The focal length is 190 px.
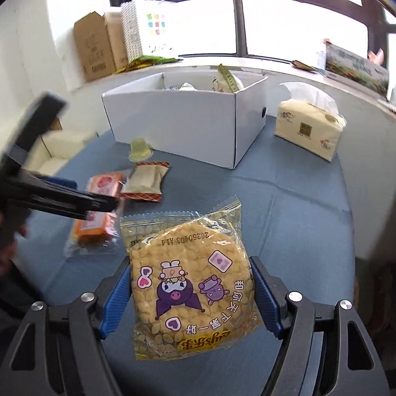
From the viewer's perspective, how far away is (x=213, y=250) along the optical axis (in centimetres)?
10.8

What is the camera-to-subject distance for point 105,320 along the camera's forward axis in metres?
0.058

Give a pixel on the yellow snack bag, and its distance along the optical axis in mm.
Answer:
(190, 283), 96 mm

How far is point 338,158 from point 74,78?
1147 mm

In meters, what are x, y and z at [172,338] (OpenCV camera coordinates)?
(-0.012, 0.073, 0.077)

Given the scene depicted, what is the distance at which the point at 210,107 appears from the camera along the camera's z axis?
229 millimetres

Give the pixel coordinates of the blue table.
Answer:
[300,219]

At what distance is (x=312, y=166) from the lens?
0.938 feet

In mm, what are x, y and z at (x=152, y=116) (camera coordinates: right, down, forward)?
(-76, -140, 291)

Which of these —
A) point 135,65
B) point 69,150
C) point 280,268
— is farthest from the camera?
point 69,150

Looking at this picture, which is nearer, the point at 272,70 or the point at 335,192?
the point at 335,192

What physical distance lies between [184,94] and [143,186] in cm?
14.2

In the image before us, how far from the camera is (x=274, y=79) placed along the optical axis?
377 mm

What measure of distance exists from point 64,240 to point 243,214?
24.8 cm

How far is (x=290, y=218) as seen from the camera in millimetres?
214

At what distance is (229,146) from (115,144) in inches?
10.60

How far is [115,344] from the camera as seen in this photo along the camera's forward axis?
0.123m

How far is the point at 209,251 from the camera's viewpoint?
108mm

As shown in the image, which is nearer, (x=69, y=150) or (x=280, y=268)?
(x=280, y=268)
